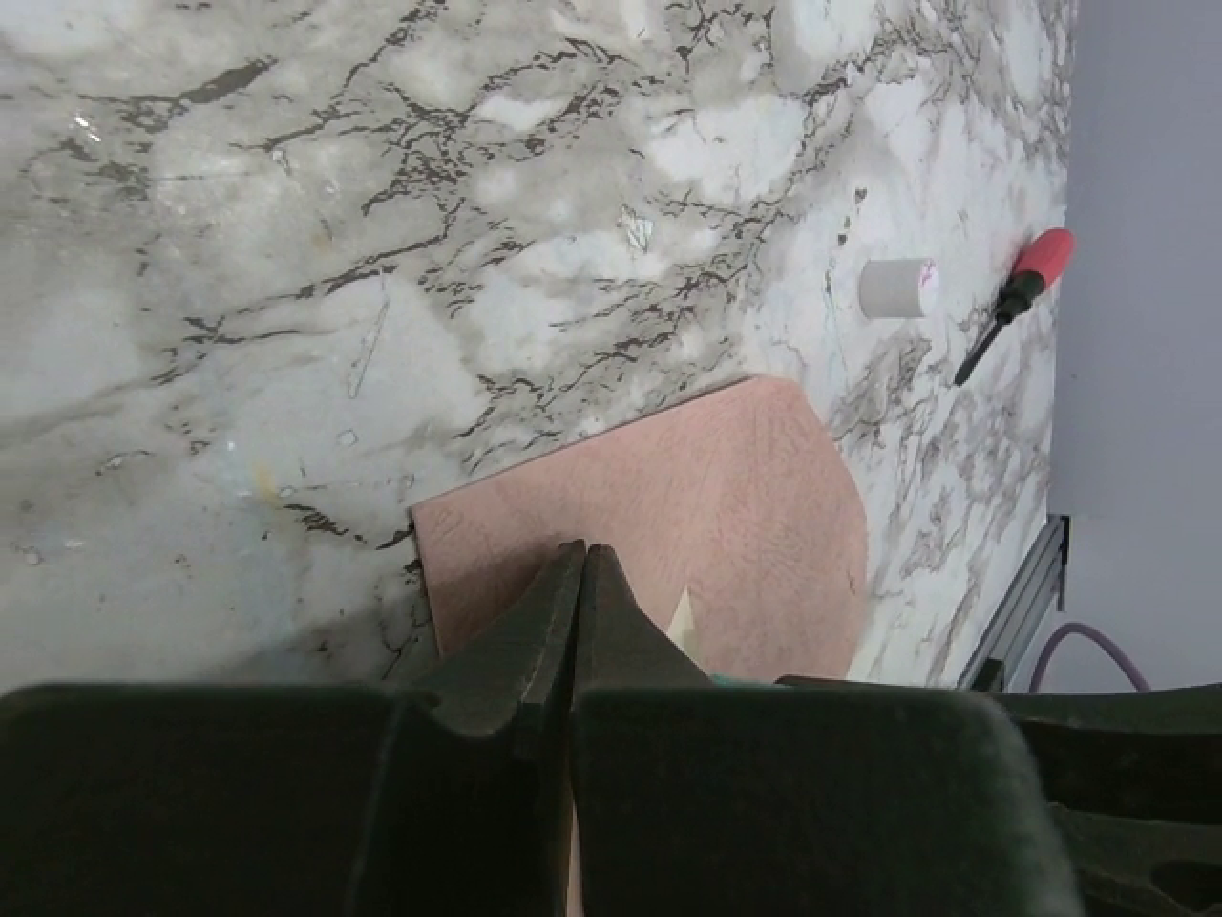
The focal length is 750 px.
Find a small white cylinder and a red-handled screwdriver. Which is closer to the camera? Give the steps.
Small white cylinder: at (898, 287), depth ≈ 25.0 cm
Red-handled screwdriver: at (1041, 262), depth ≈ 41.6 cm
Depths: 25.0 < 41.6
Closer: small white cylinder
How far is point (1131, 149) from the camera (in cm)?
51.2
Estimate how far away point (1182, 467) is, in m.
0.560
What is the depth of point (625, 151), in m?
0.155
